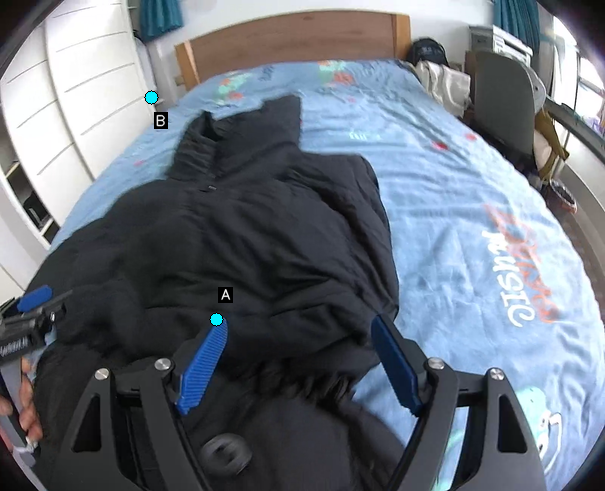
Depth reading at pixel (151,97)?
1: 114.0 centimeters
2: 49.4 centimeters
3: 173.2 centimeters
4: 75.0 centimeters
1
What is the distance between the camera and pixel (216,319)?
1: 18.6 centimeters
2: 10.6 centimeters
2
